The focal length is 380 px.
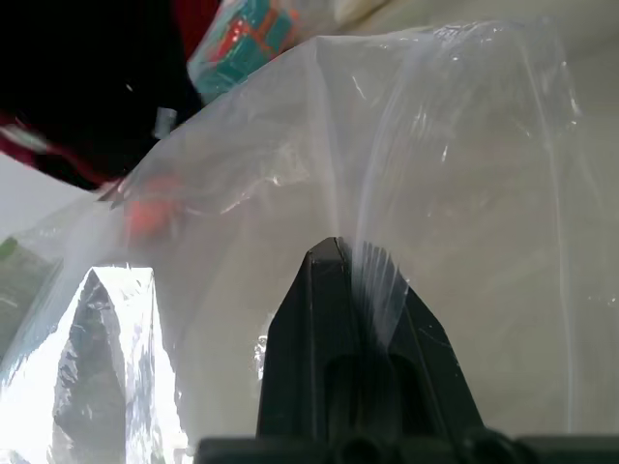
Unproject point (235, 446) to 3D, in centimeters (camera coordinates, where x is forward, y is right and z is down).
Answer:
(5.1, -1.0, 2.9)

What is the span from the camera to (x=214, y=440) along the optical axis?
5.2 centimetres

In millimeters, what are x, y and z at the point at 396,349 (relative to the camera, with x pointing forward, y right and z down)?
(63, 14, 19)

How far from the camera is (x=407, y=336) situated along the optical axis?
6.5 centimetres

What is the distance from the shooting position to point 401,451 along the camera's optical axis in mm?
53

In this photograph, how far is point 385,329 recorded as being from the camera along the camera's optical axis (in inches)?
2.62

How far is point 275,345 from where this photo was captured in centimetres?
6.3

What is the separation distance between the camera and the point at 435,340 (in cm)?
6.6

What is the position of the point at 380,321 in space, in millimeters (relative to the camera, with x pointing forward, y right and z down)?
(68, 13, 16)

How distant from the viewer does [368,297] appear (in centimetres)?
7.2

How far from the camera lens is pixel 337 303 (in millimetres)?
68

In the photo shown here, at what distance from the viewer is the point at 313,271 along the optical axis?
0.076 meters
